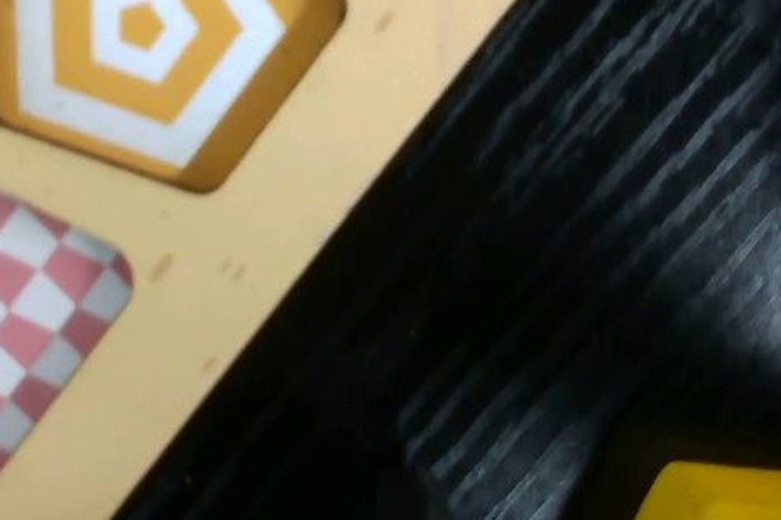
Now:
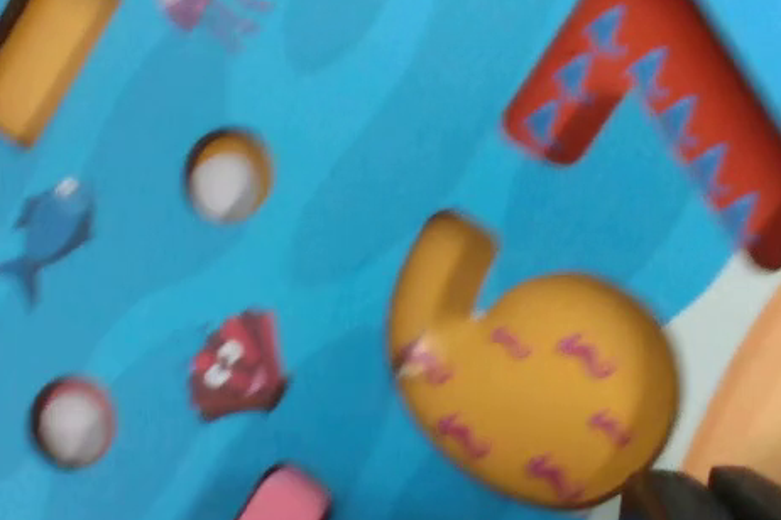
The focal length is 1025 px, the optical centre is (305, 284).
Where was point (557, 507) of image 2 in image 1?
out of view
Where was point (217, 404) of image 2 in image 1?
out of view
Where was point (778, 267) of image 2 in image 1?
out of view
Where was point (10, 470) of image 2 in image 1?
out of view
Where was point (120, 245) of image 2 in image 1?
out of view
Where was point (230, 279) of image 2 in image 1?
out of view
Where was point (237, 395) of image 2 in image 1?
out of view
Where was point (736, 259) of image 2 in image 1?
out of view
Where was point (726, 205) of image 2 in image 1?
out of view
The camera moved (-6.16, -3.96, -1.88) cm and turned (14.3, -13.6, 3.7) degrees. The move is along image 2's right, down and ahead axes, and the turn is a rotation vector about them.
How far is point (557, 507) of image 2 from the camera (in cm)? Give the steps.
In image 1: out of view, so can't triangulate
Estimated depth ≈ 12.9 cm
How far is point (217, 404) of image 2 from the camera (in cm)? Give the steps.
In image 1: out of view, so can't triangulate
Estimated depth ≈ 13.6 cm
